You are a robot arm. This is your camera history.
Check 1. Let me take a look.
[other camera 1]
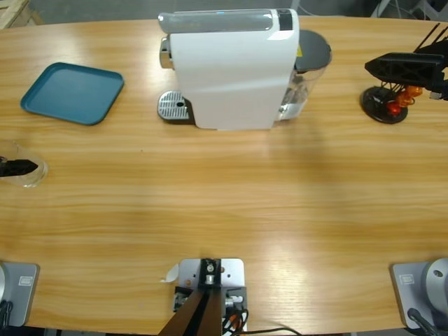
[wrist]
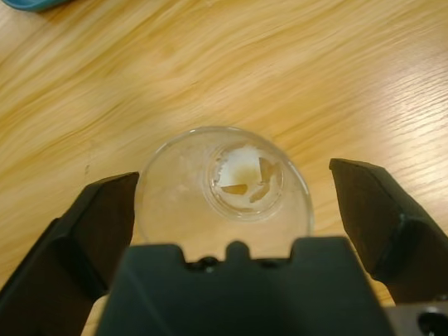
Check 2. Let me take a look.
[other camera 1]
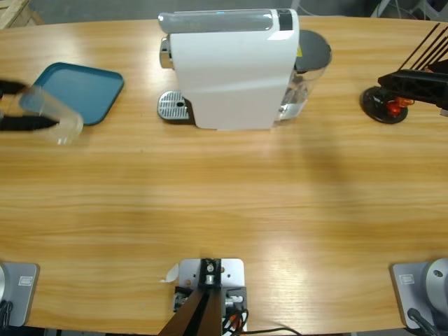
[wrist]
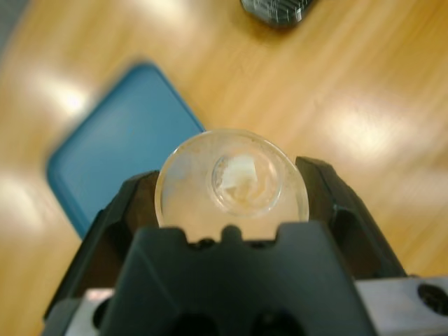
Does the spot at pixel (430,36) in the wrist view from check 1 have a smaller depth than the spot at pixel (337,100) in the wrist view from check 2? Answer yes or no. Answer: Yes
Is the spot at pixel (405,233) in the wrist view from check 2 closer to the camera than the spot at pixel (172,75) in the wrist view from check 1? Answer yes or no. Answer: No
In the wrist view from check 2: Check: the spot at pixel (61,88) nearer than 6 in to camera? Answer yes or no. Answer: No
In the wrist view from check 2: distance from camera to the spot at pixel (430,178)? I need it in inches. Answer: About 8.5 in
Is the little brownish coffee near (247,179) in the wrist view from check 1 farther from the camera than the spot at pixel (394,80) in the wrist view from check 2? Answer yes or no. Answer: No
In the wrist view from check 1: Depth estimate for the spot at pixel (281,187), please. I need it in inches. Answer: About 6.8 in
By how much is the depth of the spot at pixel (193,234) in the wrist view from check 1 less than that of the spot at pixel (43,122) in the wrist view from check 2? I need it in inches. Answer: 5.2 in
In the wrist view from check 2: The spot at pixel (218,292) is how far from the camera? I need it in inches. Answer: About 1.7 in
